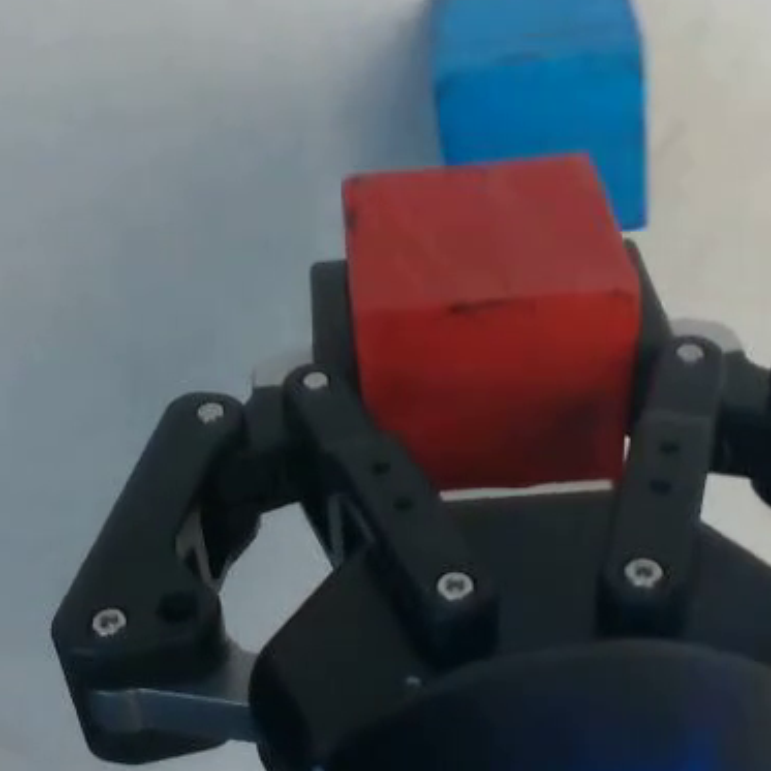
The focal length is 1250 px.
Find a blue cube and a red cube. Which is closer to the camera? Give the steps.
Blue cube: pixel (538, 75), depth ≈ 29.7 cm
Red cube: pixel (495, 317), depth ≈ 18.7 cm
Depths: 18.7 < 29.7
Answer: red cube
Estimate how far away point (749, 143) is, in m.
0.357
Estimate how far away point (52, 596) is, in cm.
50.4
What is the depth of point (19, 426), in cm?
44.6
